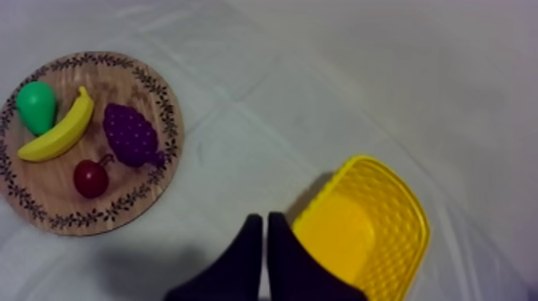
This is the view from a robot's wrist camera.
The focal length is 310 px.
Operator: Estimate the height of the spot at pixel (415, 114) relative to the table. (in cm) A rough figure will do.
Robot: 7 cm
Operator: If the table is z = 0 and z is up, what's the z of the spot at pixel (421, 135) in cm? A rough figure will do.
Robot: 5 cm
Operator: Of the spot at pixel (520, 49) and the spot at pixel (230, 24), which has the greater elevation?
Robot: the spot at pixel (520, 49)
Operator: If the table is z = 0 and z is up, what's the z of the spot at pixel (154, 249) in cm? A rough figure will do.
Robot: 0 cm
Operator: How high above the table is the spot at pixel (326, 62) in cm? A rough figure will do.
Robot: 3 cm
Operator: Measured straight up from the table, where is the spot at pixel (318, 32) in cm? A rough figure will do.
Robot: 6 cm
